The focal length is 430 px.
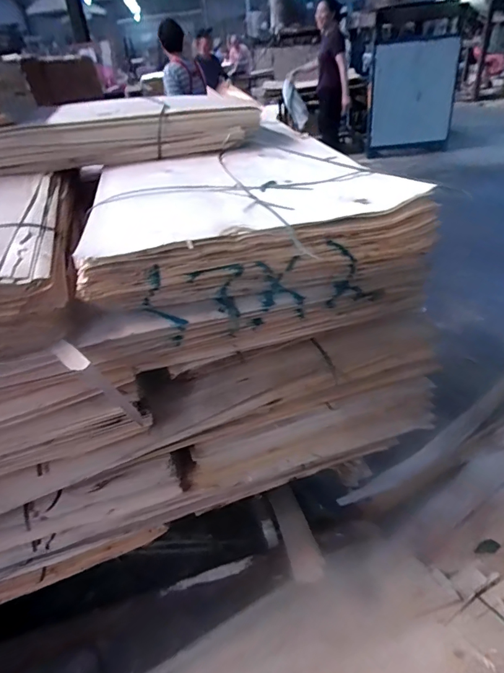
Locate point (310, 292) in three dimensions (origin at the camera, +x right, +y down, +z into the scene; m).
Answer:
(0.114, -0.086, 0.834)

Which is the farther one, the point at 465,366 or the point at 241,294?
the point at 465,366

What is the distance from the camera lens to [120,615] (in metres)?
1.118

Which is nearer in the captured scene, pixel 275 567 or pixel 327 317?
pixel 327 317

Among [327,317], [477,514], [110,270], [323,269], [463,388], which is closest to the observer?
[110,270]

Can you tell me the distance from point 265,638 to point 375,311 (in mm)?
882

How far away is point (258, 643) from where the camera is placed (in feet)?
3.602

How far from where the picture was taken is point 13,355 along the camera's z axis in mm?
712

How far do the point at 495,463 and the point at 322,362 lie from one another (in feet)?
3.326

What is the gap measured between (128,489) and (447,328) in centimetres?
192.7

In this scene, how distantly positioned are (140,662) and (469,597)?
929mm

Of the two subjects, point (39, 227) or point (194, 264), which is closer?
point (194, 264)

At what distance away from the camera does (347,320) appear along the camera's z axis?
0.937m

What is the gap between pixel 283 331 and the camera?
87.8 centimetres

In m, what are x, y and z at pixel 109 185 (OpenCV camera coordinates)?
(-0.371, -0.392, 1.112)

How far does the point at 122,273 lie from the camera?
28.38 inches

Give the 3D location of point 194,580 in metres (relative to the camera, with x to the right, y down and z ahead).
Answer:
(-0.151, 0.636, 1.117)

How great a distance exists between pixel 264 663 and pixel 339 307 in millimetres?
895

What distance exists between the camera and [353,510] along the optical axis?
1.480 m

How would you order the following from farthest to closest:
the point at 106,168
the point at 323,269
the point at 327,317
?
the point at 106,168
the point at 327,317
the point at 323,269

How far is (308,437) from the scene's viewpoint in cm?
104.9

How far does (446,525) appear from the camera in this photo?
1.368m

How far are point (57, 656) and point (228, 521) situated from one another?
58.8 cm
